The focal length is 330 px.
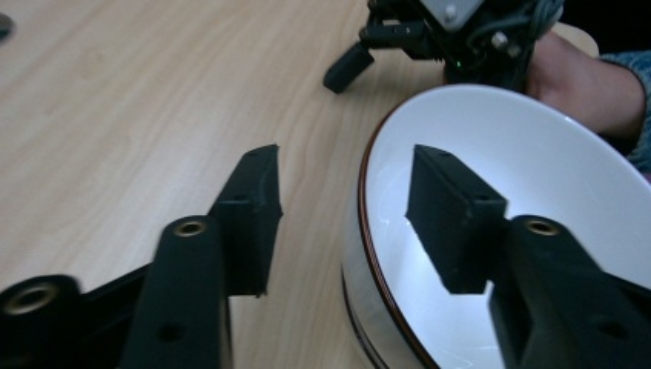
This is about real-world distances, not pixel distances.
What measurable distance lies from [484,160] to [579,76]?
0.107 meters

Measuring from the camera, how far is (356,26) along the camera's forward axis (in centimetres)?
31.4

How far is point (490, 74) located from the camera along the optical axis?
0.657 ft

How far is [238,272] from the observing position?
84 mm

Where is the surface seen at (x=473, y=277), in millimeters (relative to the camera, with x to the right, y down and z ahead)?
(38, 24, 85)

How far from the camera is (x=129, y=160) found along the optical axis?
228 millimetres

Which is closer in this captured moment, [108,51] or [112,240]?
[112,240]

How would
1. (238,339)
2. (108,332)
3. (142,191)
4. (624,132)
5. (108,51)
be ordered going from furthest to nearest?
(108,51) → (624,132) → (142,191) → (238,339) → (108,332)

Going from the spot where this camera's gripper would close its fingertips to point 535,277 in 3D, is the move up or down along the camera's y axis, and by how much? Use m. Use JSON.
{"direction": "down", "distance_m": 0.022}

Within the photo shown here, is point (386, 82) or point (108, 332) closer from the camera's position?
point (108, 332)

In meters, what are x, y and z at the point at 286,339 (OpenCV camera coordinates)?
(-0.022, 0.087, 0.188)

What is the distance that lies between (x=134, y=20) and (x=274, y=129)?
168 mm

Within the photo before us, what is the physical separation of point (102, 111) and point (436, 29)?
0.784ft

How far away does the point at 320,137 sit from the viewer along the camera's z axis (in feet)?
0.832

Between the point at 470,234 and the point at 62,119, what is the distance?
0.919 feet

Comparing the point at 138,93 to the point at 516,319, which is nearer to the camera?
the point at 516,319

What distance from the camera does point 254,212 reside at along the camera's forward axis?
0.079 m

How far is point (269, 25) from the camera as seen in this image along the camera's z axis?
0.991 ft

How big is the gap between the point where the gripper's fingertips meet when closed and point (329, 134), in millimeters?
152

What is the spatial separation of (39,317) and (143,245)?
0.159 meters

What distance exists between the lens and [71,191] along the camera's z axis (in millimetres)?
214

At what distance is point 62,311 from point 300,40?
284mm

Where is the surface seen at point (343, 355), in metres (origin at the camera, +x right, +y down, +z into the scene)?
(0.010, 0.097, 0.188)

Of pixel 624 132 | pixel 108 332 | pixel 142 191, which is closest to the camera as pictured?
pixel 108 332

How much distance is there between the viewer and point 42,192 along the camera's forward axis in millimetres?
211

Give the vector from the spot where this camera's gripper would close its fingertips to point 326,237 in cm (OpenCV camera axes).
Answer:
(-0.4, 3.9, 11.1)

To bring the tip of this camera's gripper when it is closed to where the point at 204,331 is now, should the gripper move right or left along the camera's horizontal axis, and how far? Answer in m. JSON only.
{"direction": "left", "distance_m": 0.023}
